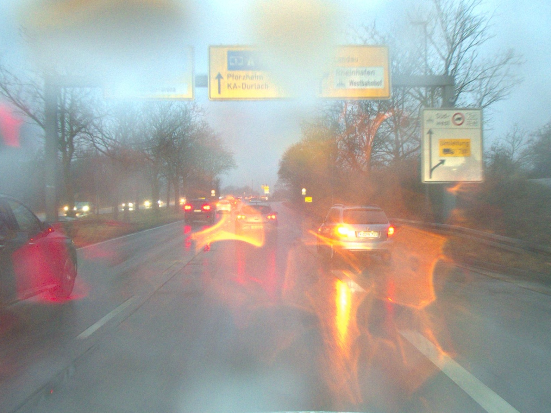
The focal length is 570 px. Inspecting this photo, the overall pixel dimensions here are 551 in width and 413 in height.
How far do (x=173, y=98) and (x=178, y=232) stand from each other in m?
4.81

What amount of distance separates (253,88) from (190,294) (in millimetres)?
7731

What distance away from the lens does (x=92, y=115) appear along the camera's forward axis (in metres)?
21.0

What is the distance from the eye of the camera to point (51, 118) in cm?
2109

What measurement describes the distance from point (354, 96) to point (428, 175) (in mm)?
4017

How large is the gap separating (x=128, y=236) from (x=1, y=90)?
1349 centimetres

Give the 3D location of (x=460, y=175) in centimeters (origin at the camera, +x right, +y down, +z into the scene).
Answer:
(708, -114, 2179)

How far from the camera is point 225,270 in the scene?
21.7 meters

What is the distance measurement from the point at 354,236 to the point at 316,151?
7861mm

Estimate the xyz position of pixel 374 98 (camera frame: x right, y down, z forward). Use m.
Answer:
(3.76, -3.92, 21.55)

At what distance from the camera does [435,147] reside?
21.8 m

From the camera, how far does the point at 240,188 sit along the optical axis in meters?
21.6

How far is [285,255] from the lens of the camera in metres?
21.7

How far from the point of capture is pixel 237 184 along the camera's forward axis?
21.6m

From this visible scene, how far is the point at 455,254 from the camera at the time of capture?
16.2m

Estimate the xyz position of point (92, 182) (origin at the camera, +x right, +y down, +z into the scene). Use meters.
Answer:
(-6.82, -0.86, 21.13)

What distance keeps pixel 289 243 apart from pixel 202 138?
5049 mm

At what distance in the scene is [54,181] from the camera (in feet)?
69.7
